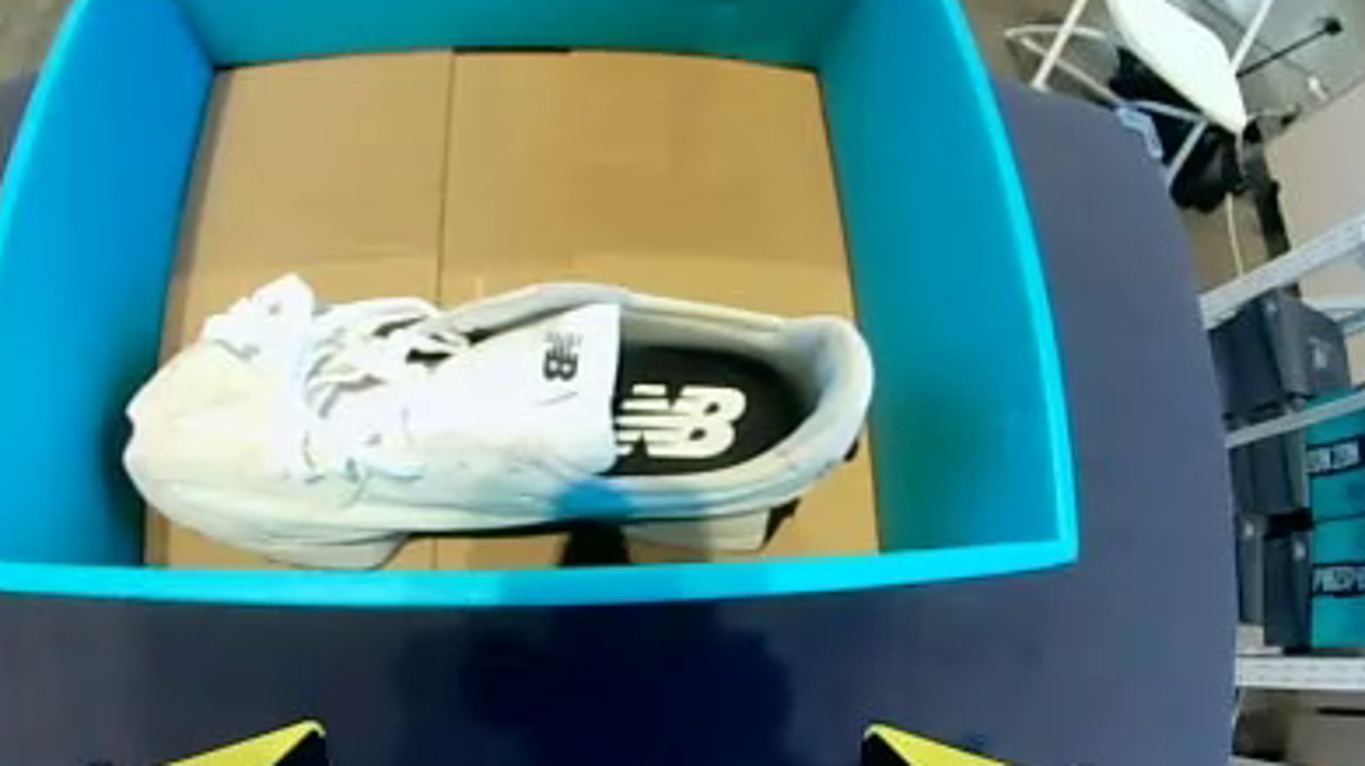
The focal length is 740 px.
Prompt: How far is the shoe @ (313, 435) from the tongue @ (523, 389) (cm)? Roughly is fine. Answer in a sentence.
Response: The actual distance between the shoe @ (313, 435) and the tongue @ (523, 389) is close to 8 centimetres.

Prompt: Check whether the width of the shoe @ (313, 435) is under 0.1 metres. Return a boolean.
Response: True

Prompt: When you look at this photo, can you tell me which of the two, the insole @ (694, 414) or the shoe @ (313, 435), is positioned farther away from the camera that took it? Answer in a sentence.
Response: Of the insole @ (694, 414) and the shoe @ (313, 435), the one sitting further away is the insole.

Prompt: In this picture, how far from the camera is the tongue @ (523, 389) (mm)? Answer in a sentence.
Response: The distance from the camera to the tongue @ (523, 389) is 217 millimetres.

